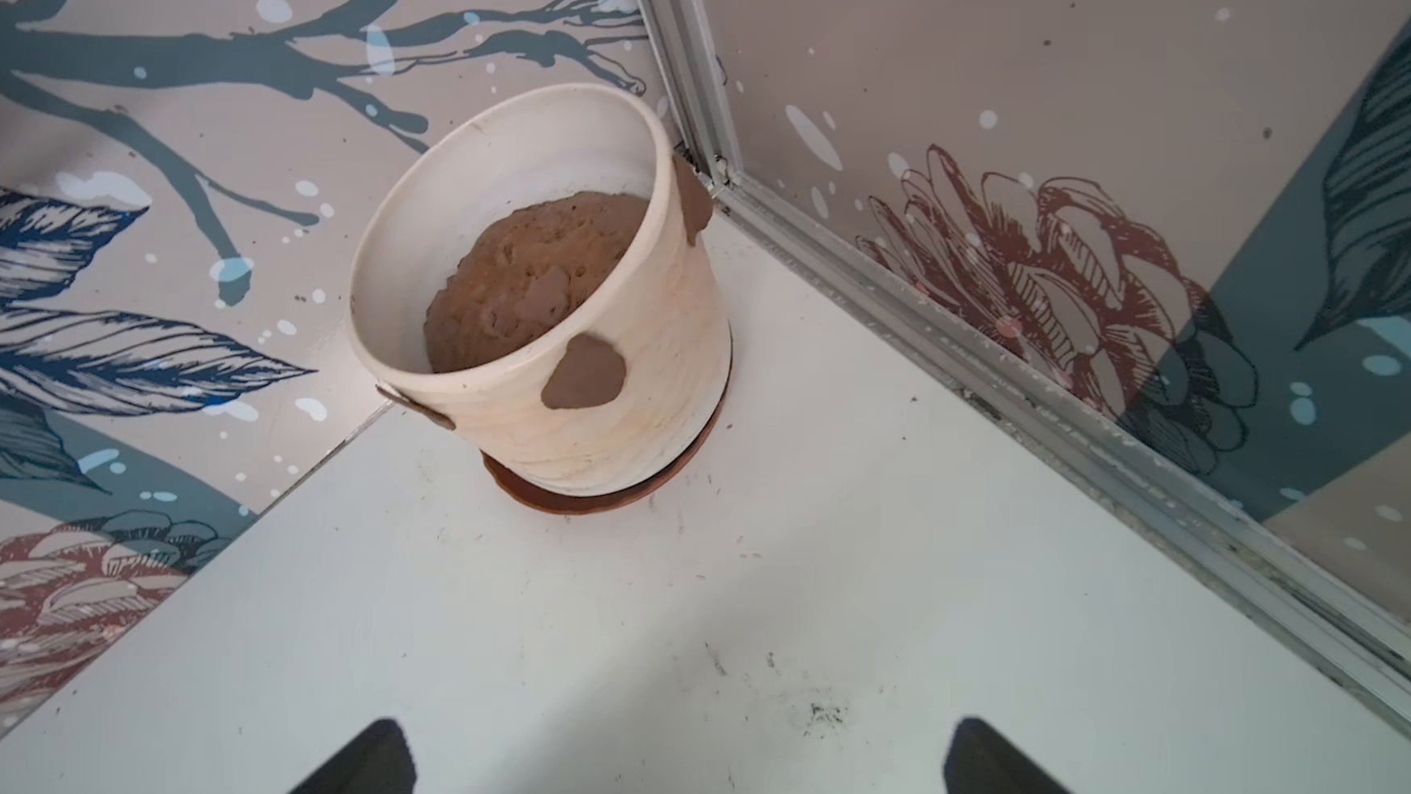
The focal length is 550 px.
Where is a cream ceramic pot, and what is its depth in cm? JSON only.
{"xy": [568, 139], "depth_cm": 36.4}
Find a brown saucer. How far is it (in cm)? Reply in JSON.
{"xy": [556, 504], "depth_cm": 38.9}
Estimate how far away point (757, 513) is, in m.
0.363
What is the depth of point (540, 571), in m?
0.396
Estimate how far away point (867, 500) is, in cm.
34.4
